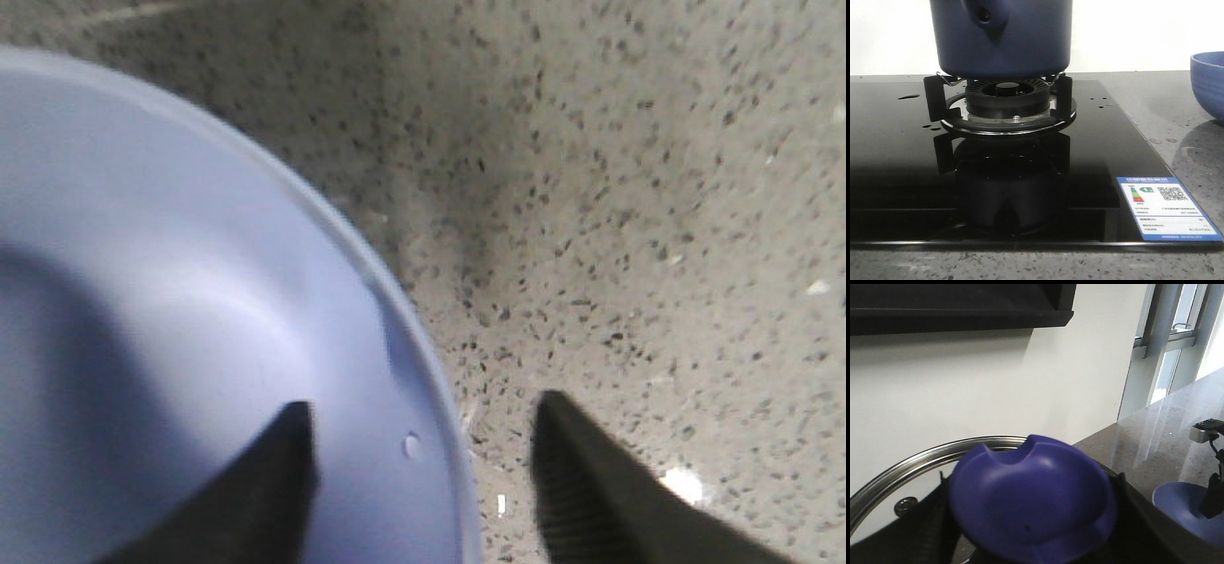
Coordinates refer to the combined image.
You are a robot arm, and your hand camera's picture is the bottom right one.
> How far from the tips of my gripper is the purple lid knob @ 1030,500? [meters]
0.015
